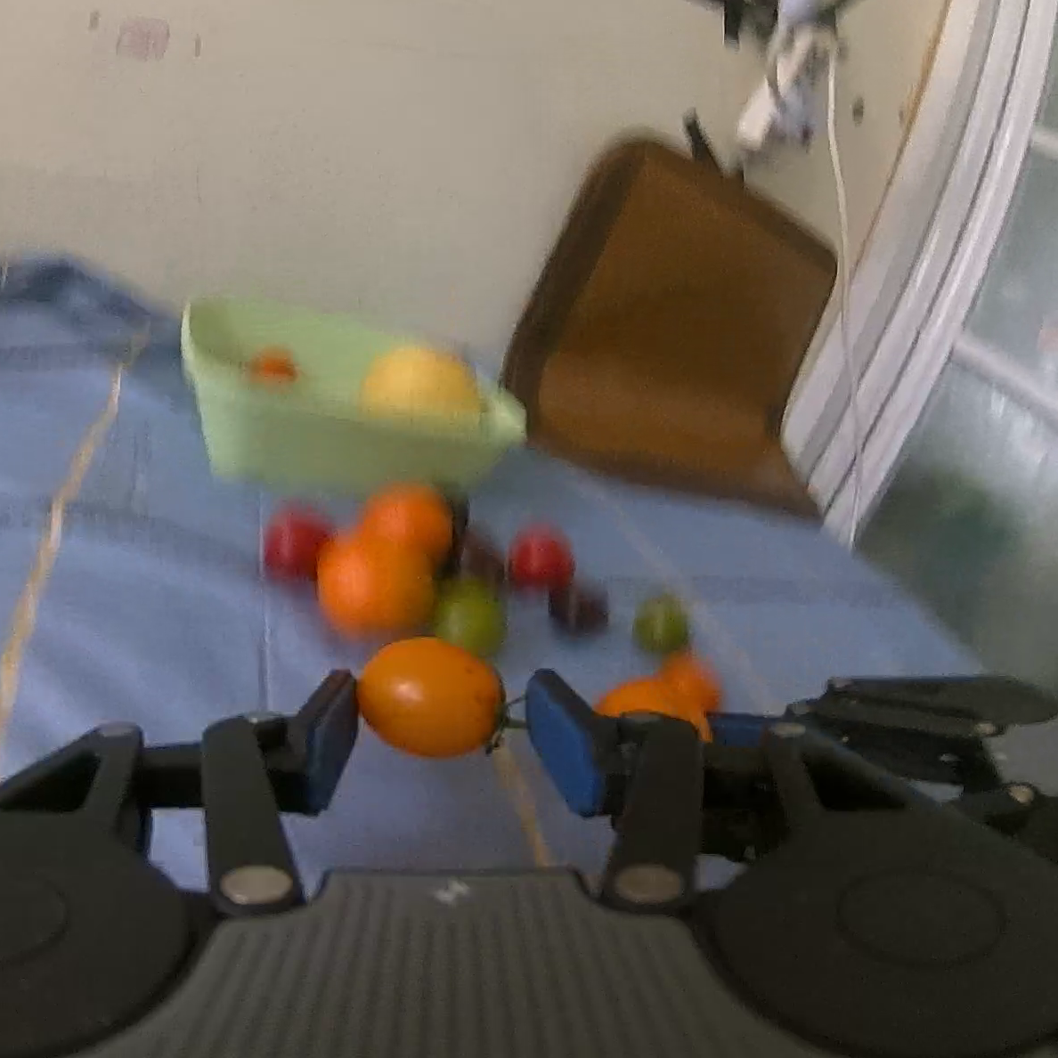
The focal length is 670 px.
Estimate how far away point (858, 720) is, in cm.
18.3
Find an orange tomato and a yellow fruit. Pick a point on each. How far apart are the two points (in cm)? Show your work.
Orange tomato: at (427, 697), depth: about 13.7 cm
Yellow fruit: at (413, 379), depth: about 32.9 cm
Difference in the image plane: about 11.2 cm
Depth difference = 32.9 - 13.7 = 19.2 cm
Straight-line distance = sqrt(difference in the image plane^2 + depth difference^2) = sqrt(11.2^2 + 19.2^2) = 22.2 cm
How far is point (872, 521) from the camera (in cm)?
63.8
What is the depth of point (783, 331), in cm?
61.7
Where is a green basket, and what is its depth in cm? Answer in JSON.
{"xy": [304, 436], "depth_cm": 28.0}
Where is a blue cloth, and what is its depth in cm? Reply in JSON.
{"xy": [135, 633], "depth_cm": 18.8}
